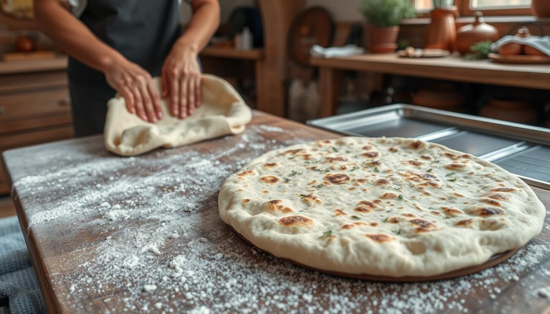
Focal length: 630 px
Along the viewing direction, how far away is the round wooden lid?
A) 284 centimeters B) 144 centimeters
A) 284 centimeters
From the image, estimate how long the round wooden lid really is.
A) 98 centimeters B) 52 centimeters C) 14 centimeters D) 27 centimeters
D) 27 centimeters
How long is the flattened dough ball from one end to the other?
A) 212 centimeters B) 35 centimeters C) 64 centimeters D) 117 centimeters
B) 35 centimeters
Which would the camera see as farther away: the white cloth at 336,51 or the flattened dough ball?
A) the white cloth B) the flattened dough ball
A) the white cloth
